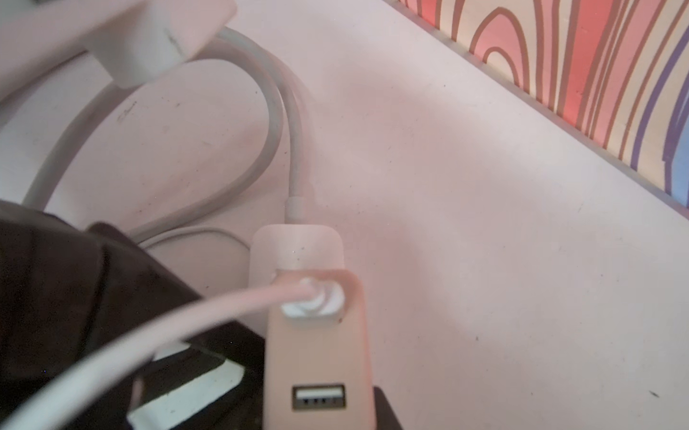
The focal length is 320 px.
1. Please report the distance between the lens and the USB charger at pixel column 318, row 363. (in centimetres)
approximately 7.5 cm
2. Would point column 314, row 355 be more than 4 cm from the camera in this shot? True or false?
true
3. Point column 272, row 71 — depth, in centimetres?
approximately 21.4 cm
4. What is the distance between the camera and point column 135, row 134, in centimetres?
approximately 17.4 cm
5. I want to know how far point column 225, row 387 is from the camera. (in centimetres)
approximately 13.4 cm
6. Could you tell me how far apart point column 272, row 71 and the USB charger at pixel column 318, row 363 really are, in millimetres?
approximately 190 mm
